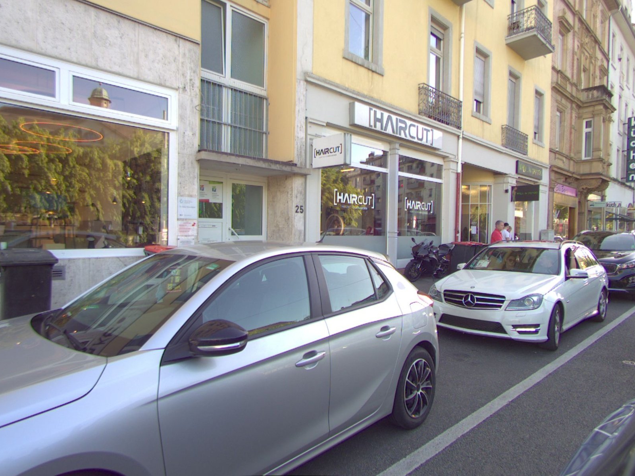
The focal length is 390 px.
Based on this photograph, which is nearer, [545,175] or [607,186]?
[545,175]

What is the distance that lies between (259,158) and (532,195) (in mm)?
12732

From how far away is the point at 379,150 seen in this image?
419 inches

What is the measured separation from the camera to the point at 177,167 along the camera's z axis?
20.6 feet

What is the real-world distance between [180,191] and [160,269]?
4245 mm

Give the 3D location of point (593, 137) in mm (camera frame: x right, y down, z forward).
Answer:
(15959, -5617, 24063)

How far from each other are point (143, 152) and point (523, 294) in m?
6.86

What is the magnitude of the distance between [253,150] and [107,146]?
12.4 feet

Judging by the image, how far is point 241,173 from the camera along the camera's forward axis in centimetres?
820

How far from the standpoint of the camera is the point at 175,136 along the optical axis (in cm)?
629

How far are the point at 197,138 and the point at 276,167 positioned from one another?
164 cm

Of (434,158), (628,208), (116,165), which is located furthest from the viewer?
(628,208)

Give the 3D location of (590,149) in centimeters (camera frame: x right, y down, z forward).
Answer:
(1572, -494, 2393)

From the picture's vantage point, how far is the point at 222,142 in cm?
779

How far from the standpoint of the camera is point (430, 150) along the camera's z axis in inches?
477

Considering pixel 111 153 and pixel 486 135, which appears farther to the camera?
pixel 486 135

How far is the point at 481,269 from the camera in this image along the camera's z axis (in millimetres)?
6505

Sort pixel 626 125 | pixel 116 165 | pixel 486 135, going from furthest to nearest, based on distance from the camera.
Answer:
pixel 626 125 > pixel 486 135 > pixel 116 165

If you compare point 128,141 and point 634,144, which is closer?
point 128,141

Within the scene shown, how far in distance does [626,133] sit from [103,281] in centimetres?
3844

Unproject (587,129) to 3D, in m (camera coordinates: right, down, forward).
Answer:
(14.72, -5.71, 22.61)

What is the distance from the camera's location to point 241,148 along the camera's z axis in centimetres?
822

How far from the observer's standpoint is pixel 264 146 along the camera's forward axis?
8595 millimetres
